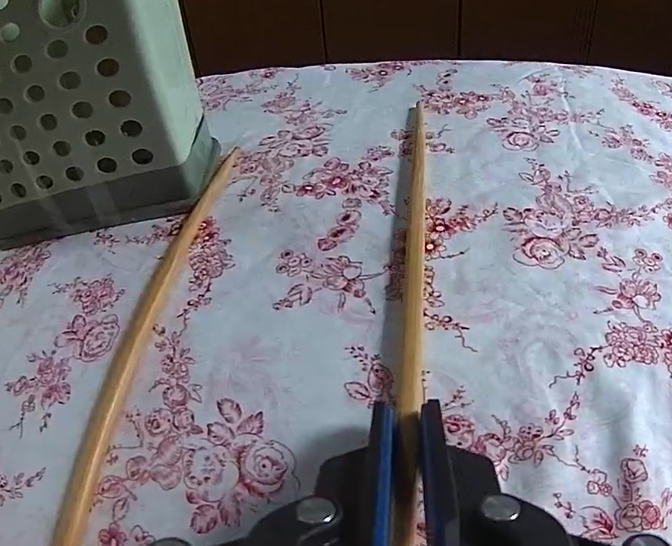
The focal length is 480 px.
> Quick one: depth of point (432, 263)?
16.7cm
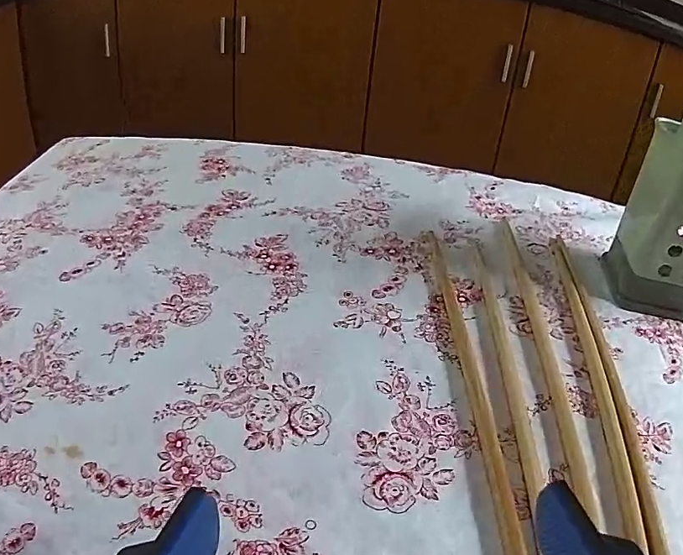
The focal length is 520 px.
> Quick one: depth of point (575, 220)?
33.6cm
